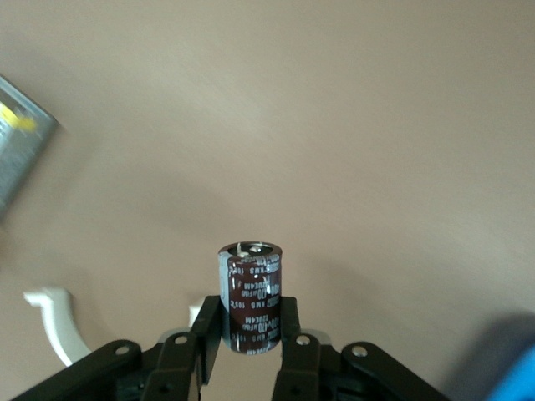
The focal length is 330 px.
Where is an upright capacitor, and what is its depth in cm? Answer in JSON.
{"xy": [250, 296], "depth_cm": 14.3}
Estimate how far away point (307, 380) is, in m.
0.09
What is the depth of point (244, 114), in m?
0.29
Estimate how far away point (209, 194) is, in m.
0.30
